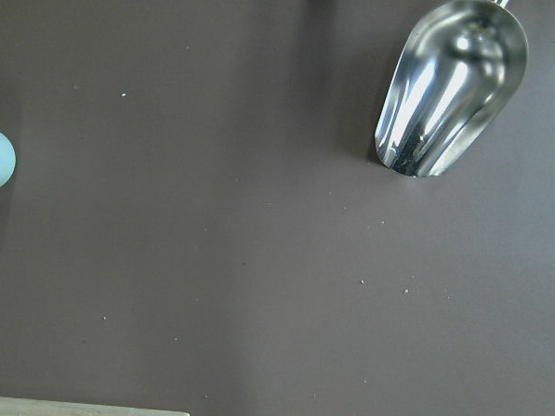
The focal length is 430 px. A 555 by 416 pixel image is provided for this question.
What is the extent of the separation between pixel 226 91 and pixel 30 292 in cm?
25.0

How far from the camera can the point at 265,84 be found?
38.5 centimetres

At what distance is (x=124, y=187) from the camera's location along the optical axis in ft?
1.251

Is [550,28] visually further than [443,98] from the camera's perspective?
Yes

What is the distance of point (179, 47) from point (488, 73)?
0.870 ft

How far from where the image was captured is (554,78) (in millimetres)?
387

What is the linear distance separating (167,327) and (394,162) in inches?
9.67

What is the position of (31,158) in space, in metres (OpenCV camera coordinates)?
(-0.220, -0.044, 0.381)

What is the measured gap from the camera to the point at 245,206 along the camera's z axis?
382 mm

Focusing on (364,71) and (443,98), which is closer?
(443,98)

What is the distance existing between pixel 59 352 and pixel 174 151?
0.671 ft

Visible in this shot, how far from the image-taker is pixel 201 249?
381 mm

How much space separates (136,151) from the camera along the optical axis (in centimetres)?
38.2

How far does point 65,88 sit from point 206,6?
0.147 m

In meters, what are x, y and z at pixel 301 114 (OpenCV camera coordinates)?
(0.022, -0.084, 0.385)

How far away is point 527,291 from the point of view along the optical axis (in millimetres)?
383

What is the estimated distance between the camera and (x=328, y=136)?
1.262 feet

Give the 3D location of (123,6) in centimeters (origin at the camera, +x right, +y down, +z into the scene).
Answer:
(-13.9, -18.1, 38.5)

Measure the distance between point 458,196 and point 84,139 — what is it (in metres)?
0.338

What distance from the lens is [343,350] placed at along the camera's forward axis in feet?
1.248
